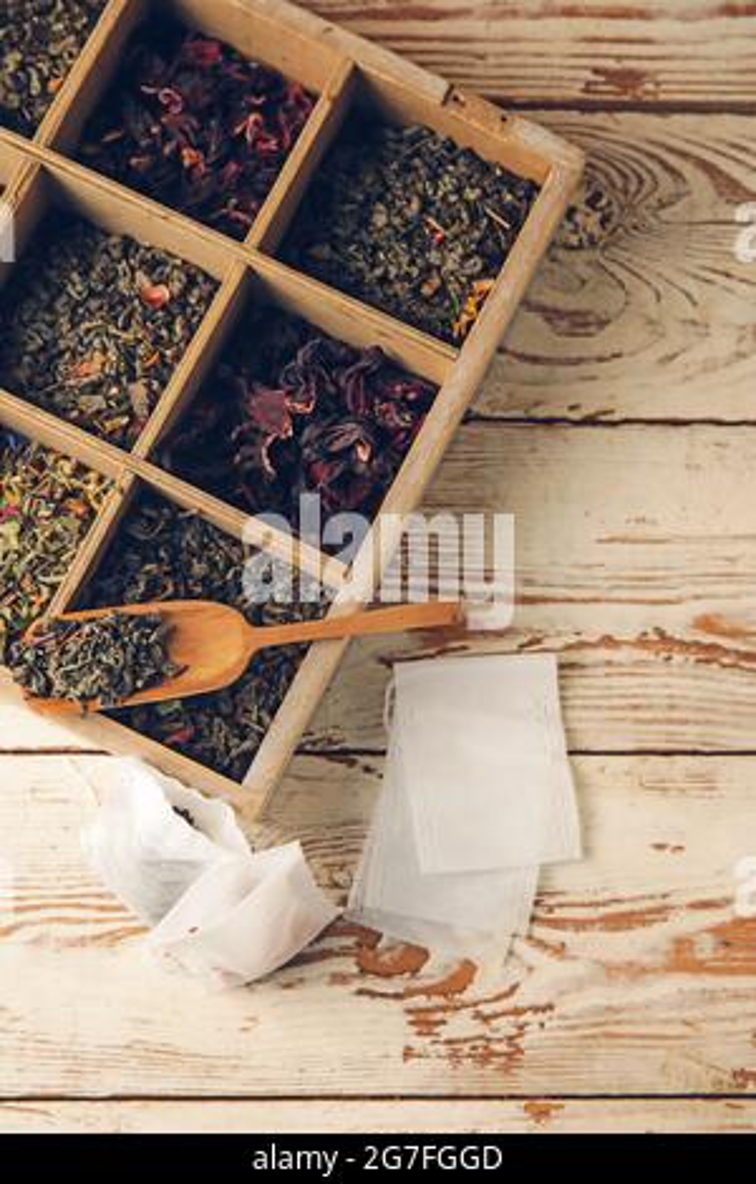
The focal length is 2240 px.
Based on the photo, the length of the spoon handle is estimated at 8 cm.
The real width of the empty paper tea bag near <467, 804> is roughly 8 cm.
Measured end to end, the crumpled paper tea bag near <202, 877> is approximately 10 cm.
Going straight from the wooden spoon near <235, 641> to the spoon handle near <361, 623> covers 5 cm.
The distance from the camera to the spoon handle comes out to 80 cm.
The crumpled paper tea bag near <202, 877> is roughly 6 cm across.
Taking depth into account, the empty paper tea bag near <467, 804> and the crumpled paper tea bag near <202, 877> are 11 cm apart.
